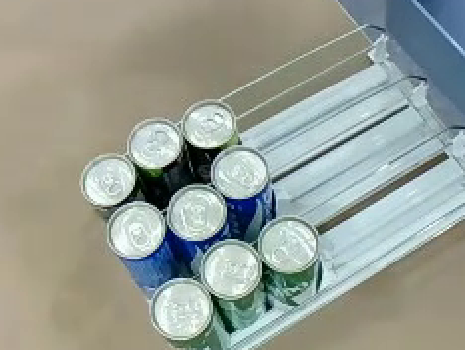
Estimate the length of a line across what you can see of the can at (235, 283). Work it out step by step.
Actual size ~ 4.6 cm
Edges: (211, 296), (261, 270)
Size in the image = sqrt((261 - 211)**2 + (296 - 270)**2) = 56 px
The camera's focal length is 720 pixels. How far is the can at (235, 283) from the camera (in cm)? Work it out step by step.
Depth = focal length * actual size / size in the image = 720 * 4.6 / 56 = 59.1 cm
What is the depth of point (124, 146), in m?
0.779
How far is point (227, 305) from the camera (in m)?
0.592
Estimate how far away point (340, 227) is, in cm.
74.6
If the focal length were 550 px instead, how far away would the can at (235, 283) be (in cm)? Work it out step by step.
Depth = focal length * actual size / size in the image = 550 * 4.6 / 56 = 45.2 cm
